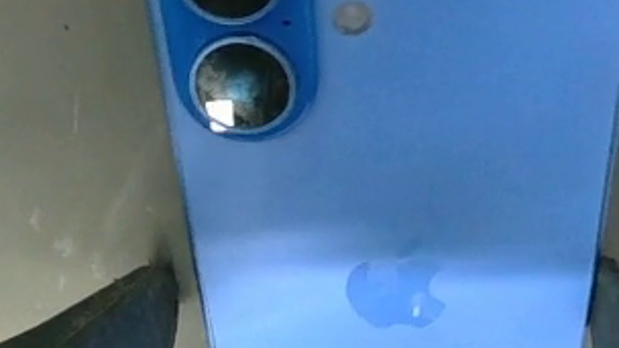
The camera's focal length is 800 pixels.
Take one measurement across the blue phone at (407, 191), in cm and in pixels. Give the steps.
Real size ≈ 6.9 cm
Opposite edges: (186, 199), (607, 185)
Apparent size = sqrt((607 - 186)^2 + (199 - 185)^2) = 421 px
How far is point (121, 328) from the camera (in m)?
0.115
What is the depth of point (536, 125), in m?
0.123
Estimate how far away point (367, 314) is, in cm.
14.4
